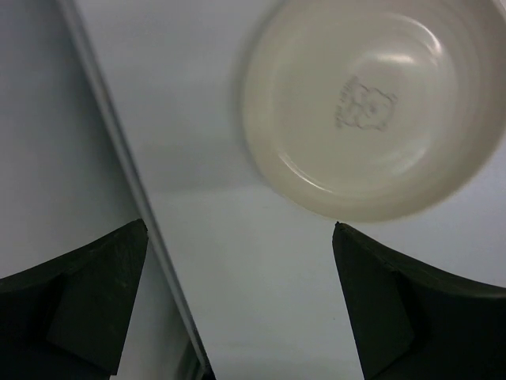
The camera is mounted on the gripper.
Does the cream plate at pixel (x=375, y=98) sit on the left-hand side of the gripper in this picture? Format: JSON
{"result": false}
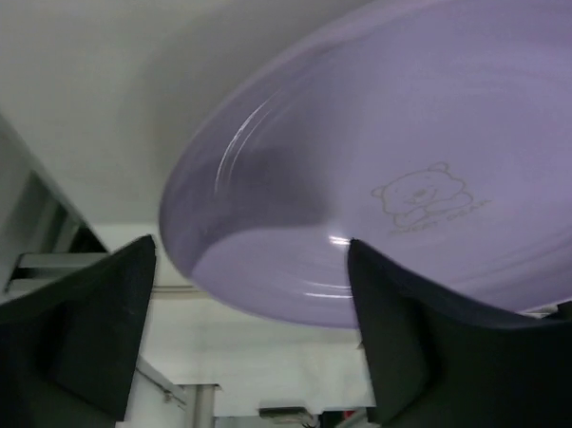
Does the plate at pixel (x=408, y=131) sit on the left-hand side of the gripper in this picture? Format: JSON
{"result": false}
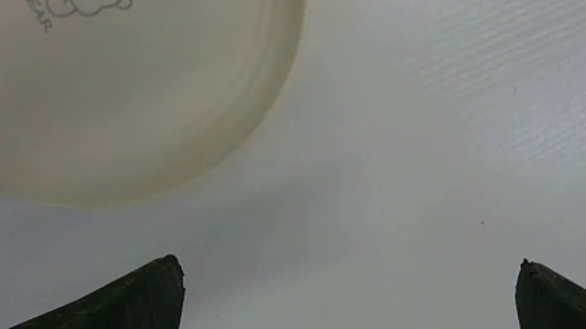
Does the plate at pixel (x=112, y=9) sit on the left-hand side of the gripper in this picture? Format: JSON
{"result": true}
